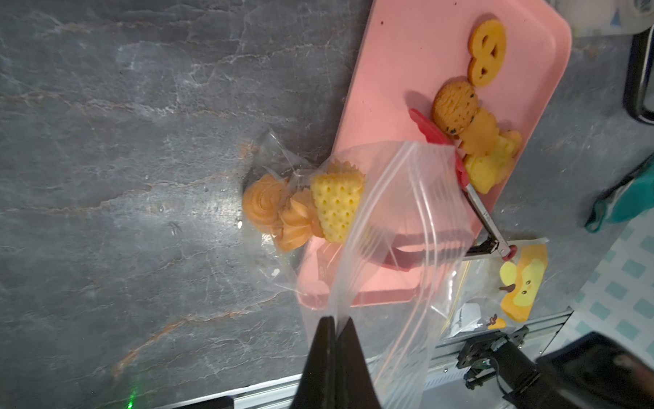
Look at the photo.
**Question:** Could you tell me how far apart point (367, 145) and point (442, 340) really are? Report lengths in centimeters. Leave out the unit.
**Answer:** 38.1

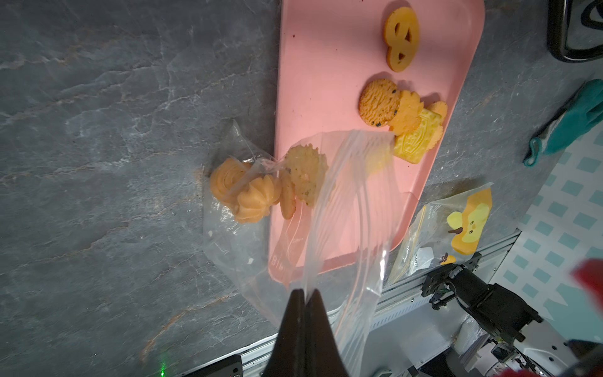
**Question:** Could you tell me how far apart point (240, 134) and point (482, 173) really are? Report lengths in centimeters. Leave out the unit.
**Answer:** 43.4

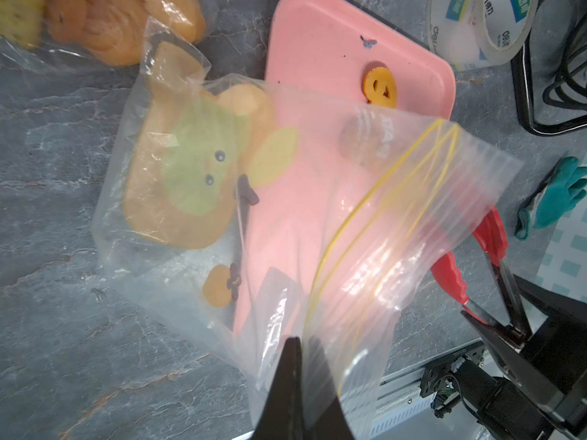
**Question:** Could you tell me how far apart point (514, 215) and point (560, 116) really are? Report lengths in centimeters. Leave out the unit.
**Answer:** 17.8

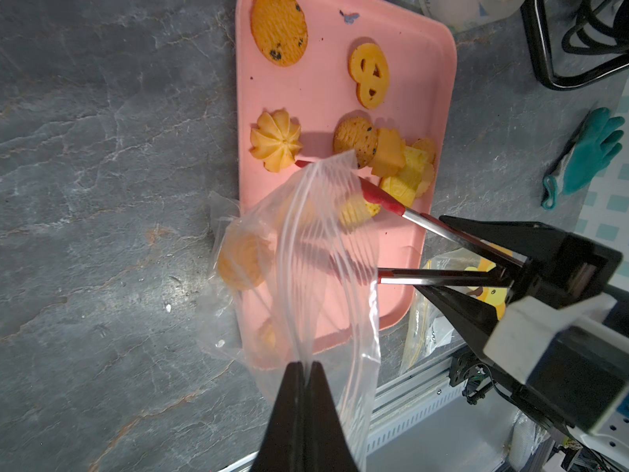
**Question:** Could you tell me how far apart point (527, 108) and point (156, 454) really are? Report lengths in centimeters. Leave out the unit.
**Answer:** 58.2

